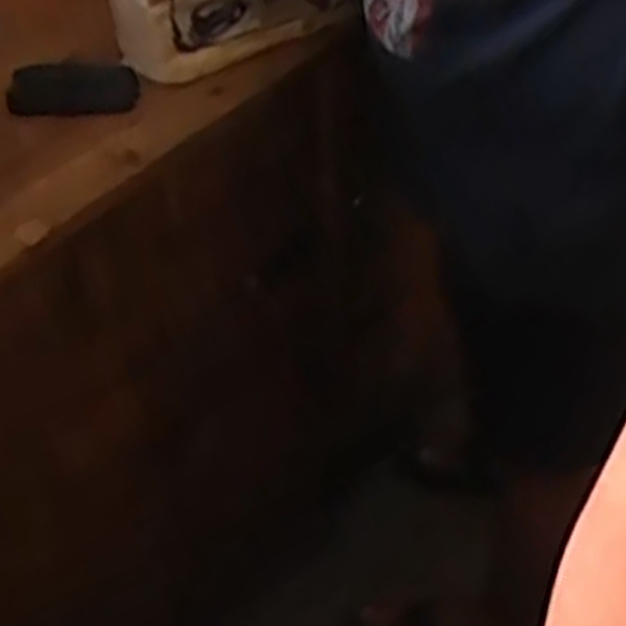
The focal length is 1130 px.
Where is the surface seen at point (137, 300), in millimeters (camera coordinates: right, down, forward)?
(-164, -12, 1045)

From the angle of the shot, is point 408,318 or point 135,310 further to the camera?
point 408,318

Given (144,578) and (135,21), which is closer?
(135,21)

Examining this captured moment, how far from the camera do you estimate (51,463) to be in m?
1.084

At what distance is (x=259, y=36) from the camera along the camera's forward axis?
1.028 metres

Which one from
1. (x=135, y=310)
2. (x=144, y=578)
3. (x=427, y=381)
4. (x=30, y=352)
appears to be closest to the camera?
(x=30, y=352)

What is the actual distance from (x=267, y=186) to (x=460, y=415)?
71.2 cm

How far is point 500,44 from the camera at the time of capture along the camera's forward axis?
30.91 inches

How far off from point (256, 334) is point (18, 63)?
15.47 inches

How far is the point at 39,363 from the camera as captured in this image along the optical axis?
0.974 m

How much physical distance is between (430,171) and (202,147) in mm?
241

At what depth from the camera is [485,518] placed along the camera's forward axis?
1.477 metres

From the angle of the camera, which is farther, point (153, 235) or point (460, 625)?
point (460, 625)

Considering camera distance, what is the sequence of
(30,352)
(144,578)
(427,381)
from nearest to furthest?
(30,352) → (144,578) → (427,381)

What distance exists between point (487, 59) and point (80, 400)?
0.506 metres

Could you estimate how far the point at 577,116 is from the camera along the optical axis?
78.9 centimetres

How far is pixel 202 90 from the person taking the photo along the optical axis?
1.015 m

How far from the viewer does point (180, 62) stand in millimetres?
1016

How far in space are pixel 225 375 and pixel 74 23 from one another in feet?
1.327

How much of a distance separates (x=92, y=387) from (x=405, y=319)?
0.495 meters

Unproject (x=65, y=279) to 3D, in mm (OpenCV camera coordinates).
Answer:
(-207, -28, 934)

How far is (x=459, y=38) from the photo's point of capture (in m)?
0.805

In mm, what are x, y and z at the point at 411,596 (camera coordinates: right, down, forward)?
(130, 377, 1493)
